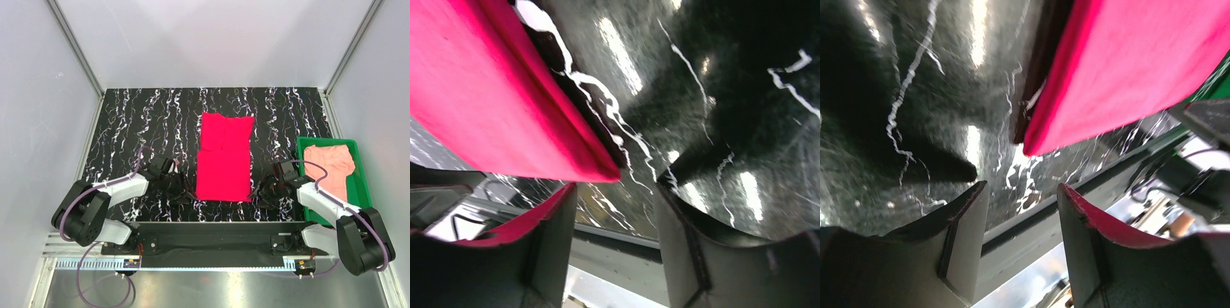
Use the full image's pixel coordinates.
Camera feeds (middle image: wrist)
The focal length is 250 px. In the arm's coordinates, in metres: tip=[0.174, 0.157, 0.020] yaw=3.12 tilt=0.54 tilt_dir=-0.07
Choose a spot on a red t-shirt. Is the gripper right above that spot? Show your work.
Red t-shirt: pixel (487, 102)
Going straight down, the gripper lands at: (622, 178)
Offset right in the picture ≈ -0.091 m
Offset up in the picture ≈ 0.031 m
Picture right, in the arm's axes = (cos(yaw), sin(yaw)) = (cos(3.12), sin(3.12)) = (-1.000, 0.022)
Picture up, in the arm's axes = (-sin(yaw), cos(yaw)) = (-0.022, -1.000)
Move = offset right · picture right + offset up · picture up = -0.091 · (-1.000, 0.022) + 0.031 · (-0.022, -1.000) = (0.090, -0.033) m
New position = tip + move = (0.174, 0.157) + (0.090, -0.033) = (0.264, 0.124) m
Length of the move = √(0.090² + (-0.033)²) = 0.096 m
Lined up (within 0.02 m)? 0.096 ≥ 0.02, so no
